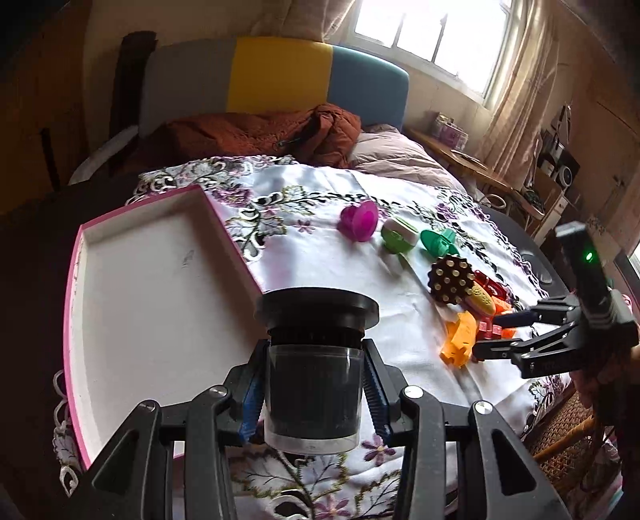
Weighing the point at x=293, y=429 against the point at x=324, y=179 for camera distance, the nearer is the point at x=293, y=429.
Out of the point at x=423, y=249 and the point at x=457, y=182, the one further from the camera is the point at x=457, y=182.
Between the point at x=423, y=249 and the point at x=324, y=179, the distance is 22 cm.
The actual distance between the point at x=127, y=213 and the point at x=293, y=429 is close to 33 cm.
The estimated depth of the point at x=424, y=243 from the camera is 36 cm.
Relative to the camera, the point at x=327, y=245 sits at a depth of 31 cm.
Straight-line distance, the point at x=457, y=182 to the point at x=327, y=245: 72 cm.
